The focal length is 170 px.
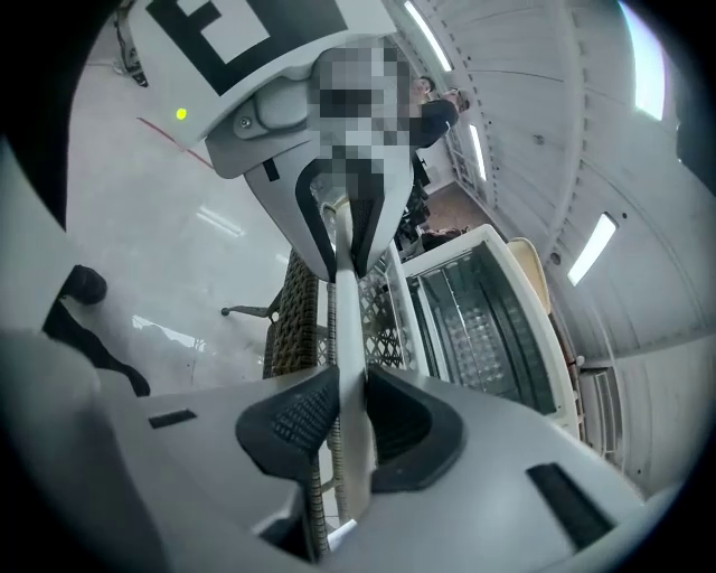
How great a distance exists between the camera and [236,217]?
0.892m

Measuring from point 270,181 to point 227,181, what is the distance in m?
1.317

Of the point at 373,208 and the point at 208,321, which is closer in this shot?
the point at 373,208

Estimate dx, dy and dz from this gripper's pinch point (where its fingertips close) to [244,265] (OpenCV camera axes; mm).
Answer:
(-627, -170, 747)

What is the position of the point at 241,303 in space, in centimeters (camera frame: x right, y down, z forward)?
(-59.0, 9.0, 76.5)

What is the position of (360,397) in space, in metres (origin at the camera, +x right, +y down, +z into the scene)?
(0.003, 0.076, 0.102)

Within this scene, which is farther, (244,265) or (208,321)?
(244,265)

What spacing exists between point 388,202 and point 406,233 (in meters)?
4.735

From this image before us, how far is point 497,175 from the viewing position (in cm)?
266.3

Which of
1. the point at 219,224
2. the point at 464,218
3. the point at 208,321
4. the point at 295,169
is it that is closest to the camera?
the point at 295,169

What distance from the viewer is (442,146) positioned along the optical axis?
11.606 feet

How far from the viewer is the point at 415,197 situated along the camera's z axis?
8.363 feet

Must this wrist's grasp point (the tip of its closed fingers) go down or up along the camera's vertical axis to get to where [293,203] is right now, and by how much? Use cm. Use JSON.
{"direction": "up", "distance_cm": 10.9}

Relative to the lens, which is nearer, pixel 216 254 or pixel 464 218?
pixel 216 254

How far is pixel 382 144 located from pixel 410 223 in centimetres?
450.4

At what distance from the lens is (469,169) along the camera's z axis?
3431mm

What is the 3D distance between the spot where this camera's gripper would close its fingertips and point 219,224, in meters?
1.114

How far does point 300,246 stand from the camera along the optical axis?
0.124m

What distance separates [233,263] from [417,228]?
443.2cm

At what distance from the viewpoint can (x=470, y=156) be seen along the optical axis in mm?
3035

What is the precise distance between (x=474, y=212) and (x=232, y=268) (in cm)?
523.0

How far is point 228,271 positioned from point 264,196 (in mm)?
903

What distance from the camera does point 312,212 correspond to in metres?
0.115

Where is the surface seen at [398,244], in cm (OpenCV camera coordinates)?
(128.2, -124.3, 482.4)

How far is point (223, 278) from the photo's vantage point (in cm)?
72.8

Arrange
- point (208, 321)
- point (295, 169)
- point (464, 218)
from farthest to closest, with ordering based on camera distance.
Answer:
point (464, 218) → point (208, 321) → point (295, 169)

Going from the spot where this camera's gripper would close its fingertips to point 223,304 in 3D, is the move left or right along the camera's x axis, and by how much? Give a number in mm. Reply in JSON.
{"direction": "left", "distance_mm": 634}
